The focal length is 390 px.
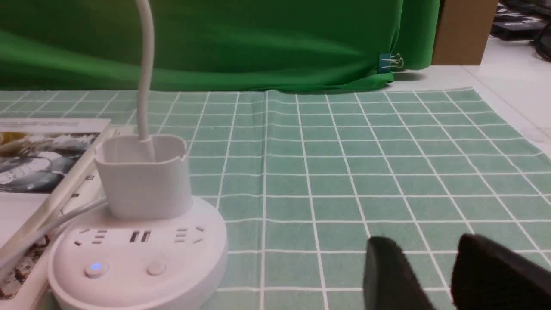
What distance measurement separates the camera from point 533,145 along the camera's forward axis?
50.2cm

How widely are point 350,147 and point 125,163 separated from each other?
11.28 inches

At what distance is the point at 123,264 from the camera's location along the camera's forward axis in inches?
11.31

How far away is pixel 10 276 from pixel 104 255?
80mm

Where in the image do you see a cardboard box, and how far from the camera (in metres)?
(460,32), 0.719 metres

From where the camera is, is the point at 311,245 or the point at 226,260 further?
the point at 311,245

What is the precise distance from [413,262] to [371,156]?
0.564ft

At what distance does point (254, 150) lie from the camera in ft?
1.610

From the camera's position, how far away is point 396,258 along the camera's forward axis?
0.315 ft

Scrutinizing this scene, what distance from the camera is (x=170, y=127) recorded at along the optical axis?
0.540 meters

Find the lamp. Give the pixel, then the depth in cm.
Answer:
(137, 254), 29.5 cm

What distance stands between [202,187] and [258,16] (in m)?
0.308

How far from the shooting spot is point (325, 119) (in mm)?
564

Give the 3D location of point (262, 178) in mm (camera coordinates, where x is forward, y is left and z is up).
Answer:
(441, 24, -18)

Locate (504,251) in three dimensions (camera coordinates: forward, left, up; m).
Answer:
(0.096, -0.054, -0.022)

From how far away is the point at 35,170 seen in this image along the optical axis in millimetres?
380

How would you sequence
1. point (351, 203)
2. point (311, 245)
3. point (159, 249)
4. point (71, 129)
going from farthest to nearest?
point (71, 129), point (351, 203), point (311, 245), point (159, 249)

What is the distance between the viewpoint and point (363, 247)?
35.1 centimetres

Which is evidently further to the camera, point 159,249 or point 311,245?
point 311,245
